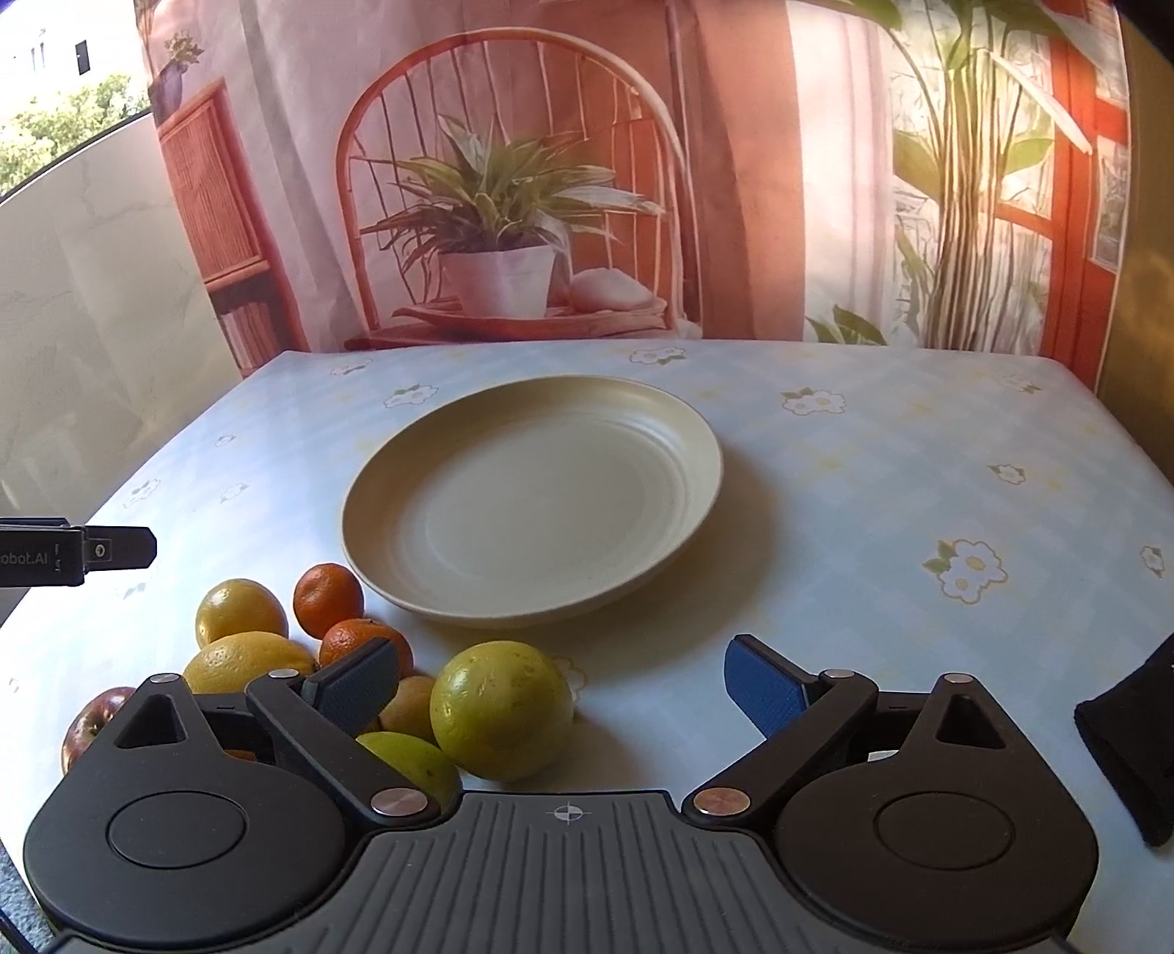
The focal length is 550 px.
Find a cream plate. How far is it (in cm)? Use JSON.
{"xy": [529, 514], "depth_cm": 28.0}
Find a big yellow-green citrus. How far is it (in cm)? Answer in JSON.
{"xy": [499, 708], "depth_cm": 15.7}
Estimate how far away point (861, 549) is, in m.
0.227
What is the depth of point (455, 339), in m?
0.639
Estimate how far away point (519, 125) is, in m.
0.439
